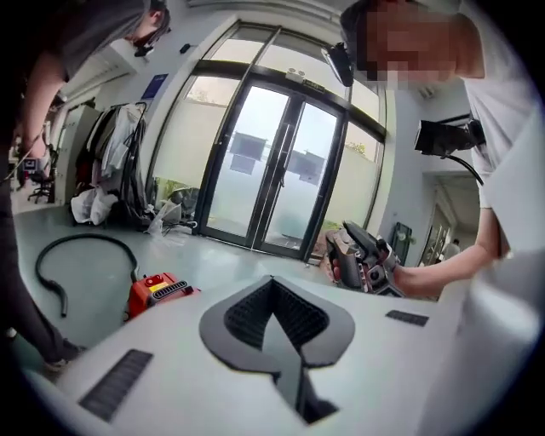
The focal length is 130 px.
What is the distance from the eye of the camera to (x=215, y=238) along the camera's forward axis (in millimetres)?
1653

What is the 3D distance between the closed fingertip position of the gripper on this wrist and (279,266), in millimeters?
1496

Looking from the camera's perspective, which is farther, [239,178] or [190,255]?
[239,178]

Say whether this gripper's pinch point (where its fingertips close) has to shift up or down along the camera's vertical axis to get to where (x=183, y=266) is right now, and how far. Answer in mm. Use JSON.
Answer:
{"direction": "down", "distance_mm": 386}

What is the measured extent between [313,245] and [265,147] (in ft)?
4.944

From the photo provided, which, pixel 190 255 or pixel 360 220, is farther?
pixel 360 220

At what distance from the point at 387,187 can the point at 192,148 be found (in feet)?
9.978

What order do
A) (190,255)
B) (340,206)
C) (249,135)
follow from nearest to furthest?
(190,255)
(249,135)
(340,206)

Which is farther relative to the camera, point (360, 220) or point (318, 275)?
point (360, 220)

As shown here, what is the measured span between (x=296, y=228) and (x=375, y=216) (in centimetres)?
141.4

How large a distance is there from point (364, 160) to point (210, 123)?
2449 mm

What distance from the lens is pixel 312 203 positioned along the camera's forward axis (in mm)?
1765

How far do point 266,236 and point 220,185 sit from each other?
35.82 inches

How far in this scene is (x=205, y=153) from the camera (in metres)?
1.484

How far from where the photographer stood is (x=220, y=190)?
158.6cm

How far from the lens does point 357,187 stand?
6.072 ft

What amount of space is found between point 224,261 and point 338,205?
1.753 m

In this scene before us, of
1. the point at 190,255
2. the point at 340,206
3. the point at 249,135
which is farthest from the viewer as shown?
the point at 340,206

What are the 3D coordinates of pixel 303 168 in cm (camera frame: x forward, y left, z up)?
(166.5, -42.3, 66.4)

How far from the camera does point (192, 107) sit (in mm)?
1324

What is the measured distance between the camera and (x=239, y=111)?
1408 mm

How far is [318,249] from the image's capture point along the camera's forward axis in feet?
6.115

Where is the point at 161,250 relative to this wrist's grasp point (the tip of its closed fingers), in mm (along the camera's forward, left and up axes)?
(896, 1096, -281)

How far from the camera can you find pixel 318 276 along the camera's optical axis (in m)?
1.494

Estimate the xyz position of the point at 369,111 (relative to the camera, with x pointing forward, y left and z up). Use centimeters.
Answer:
(159.8, -174.5, 189.7)

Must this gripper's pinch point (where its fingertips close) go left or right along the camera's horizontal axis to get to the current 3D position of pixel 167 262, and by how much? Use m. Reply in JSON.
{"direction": "left", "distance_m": 0.932}

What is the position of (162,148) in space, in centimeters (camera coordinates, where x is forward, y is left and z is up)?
(136.5, 156.8, 97.1)
